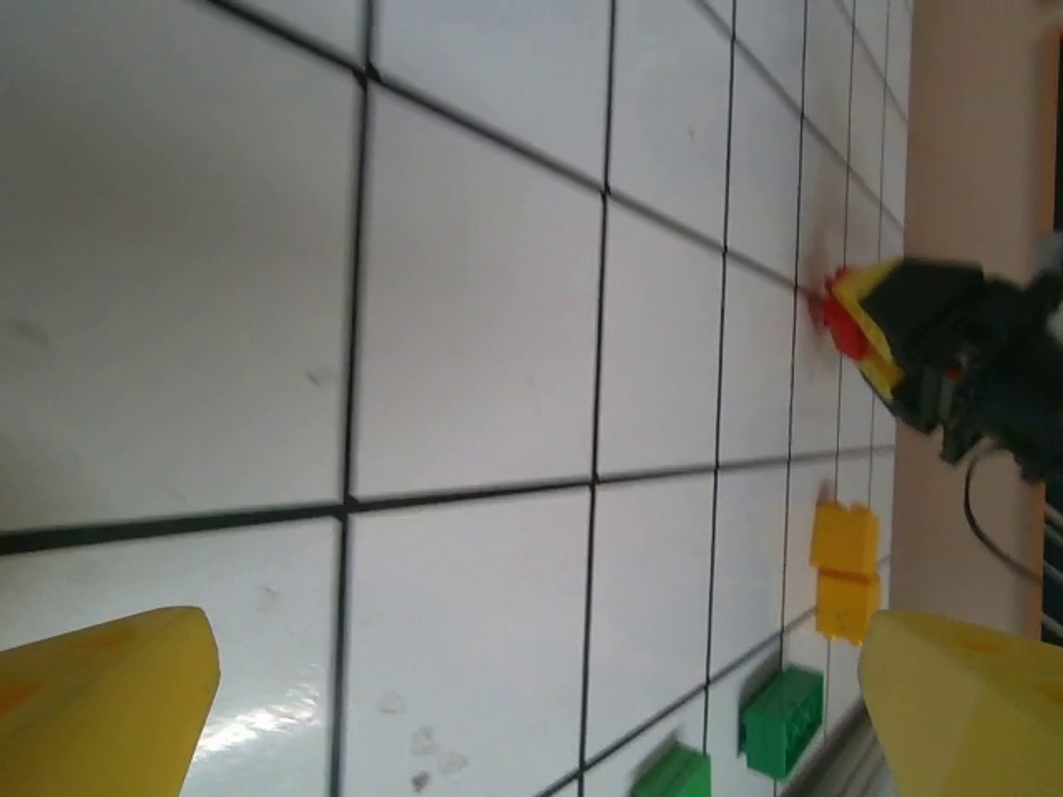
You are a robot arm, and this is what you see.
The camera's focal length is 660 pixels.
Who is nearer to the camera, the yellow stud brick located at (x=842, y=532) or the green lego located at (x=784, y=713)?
the green lego
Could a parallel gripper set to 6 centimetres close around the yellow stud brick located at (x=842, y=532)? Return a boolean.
true
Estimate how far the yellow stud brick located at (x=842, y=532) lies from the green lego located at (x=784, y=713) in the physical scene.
5.1 inches
